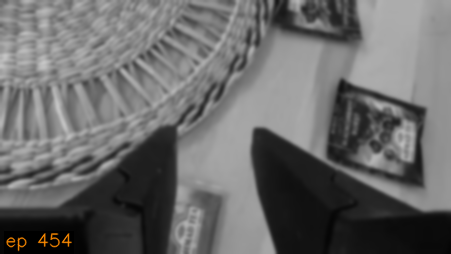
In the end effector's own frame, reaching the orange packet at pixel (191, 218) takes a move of 0.01 m to the left, 0.10 m down and 0.08 m forward.
